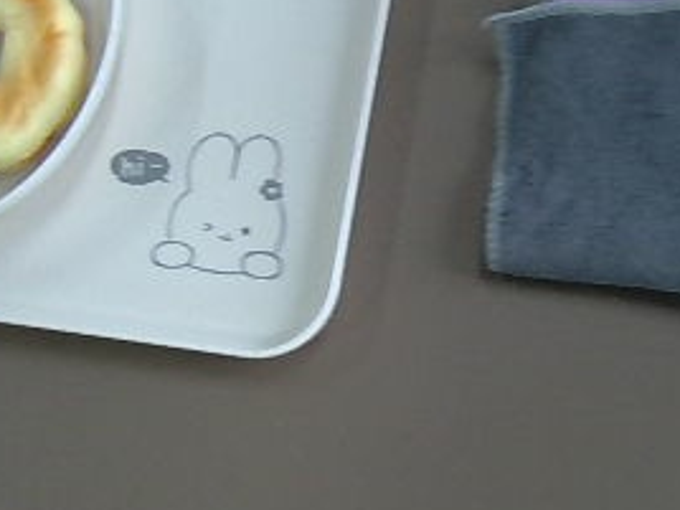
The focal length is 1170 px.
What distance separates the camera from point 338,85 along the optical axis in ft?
1.740

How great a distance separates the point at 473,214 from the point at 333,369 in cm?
8.9

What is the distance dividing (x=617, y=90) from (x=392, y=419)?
0.165 m

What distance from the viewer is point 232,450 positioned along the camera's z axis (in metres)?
0.499

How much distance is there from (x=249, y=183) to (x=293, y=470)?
12.9 cm

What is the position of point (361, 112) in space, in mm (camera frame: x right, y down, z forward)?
(10, -62, 522)

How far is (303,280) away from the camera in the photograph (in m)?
0.508

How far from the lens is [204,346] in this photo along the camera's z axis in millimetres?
503

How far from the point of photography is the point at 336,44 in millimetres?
536

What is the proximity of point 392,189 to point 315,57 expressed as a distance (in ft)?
0.236

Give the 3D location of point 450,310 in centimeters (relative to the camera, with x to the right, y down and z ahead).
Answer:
(4.6, 2.3, 49.1)

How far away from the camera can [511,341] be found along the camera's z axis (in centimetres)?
48.0

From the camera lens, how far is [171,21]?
1.834 ft

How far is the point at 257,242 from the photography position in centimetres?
51.8

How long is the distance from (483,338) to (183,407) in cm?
13.4

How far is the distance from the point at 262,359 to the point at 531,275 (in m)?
0.121

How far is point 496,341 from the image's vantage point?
1.581ft

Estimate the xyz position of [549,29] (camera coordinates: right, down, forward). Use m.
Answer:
(0.088, -0.095, 0.501)
